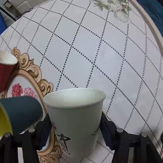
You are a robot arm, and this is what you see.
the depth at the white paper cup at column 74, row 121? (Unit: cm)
7.0 cm or so.
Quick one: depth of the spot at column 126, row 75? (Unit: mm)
Depth: 169 mm.
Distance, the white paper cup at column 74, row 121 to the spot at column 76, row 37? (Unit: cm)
Straight line: 17.4 cm.
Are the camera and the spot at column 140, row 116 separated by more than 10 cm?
Yes
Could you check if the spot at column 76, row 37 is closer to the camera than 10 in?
Yes
